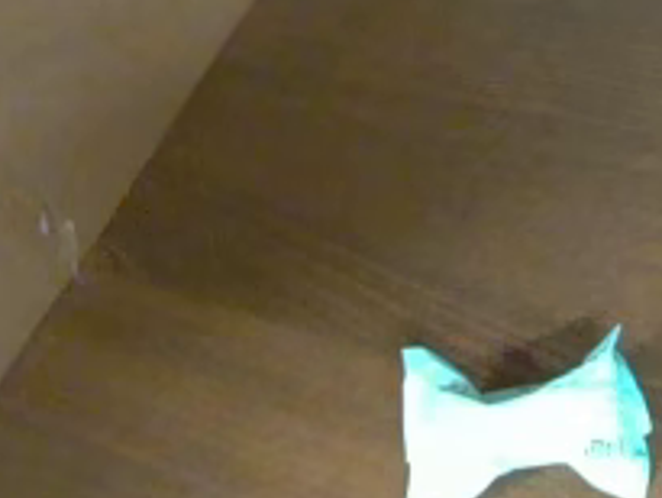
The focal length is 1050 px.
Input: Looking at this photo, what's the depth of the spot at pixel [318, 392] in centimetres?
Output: 57.7 cm
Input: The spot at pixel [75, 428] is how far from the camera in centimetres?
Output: 63.9 cm
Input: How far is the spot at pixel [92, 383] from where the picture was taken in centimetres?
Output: 65.2 cm
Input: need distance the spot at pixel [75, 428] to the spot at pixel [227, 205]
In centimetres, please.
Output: 15.9 cm
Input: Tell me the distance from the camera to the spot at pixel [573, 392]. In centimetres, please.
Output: 46.3 cm
